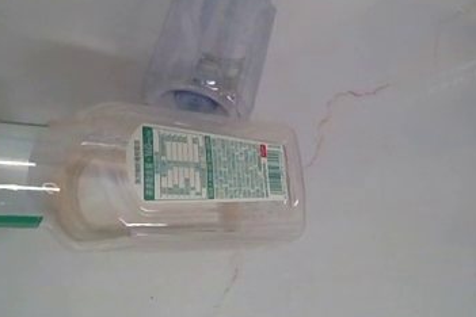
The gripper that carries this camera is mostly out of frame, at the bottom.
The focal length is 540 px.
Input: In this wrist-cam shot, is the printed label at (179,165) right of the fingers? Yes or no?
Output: no
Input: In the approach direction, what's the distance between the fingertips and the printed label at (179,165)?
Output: 110 millimeters
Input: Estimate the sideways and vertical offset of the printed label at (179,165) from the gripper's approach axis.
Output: 20 millimeters to the left, then 38 millimeters down
